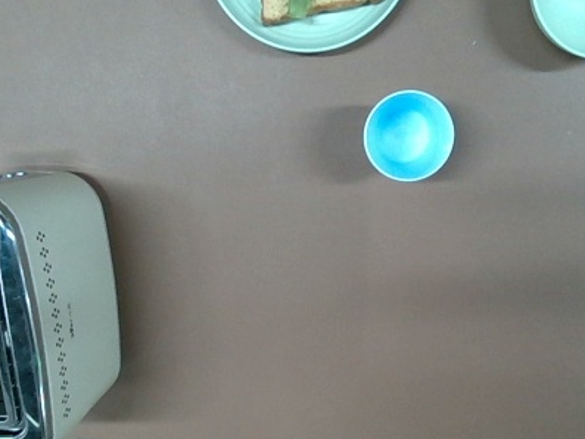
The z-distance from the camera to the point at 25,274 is 44.9 cm.
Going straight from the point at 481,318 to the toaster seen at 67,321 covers 41.2 cm.
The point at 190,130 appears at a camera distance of 59.6 cm.
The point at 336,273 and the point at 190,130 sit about 21.2 cm from each other.
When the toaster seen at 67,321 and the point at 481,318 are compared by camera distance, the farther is the point at 481,318.
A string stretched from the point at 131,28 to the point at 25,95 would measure 13.3 cm.
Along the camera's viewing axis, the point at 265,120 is 58.7 cm out.
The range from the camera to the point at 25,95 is 60.6 cm.
